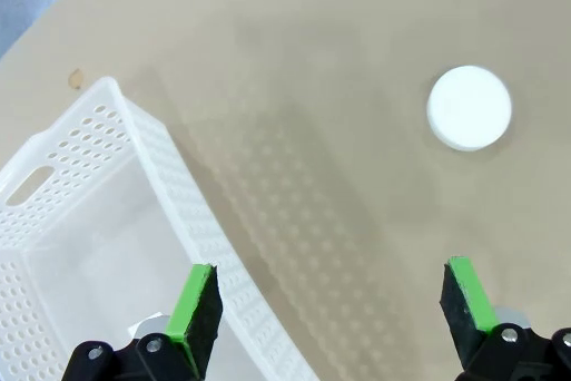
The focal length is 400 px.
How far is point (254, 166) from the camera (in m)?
0.261
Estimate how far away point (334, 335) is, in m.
0.242
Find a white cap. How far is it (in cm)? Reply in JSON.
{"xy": [470, 100], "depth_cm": 24.1}
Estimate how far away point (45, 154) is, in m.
0.205
